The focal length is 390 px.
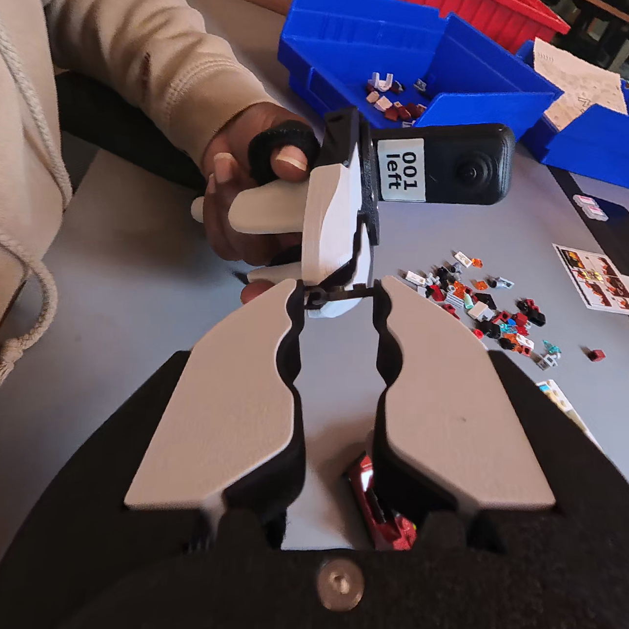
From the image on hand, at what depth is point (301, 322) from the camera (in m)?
0.118

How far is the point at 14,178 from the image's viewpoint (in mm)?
191

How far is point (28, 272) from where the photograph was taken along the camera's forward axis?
21.9 cm

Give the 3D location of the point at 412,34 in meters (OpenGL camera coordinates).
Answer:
(0.139, 0.393, -0.533)

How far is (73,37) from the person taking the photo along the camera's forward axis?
289 millimetres

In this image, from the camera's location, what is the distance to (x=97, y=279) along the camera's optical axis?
9.67 inches

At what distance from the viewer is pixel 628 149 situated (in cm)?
56.8

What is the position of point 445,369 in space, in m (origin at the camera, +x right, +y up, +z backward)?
(0.030, -0.012, -0.087)

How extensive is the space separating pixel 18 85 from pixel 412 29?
520mm

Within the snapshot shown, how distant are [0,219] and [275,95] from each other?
35.3cm

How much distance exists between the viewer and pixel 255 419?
78mm

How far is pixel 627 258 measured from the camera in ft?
1.575

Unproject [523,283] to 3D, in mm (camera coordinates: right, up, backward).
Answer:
(211, 33, -379)

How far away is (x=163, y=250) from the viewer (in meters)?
0.273

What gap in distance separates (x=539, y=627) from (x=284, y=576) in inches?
1.21

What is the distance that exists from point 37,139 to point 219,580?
248 mm
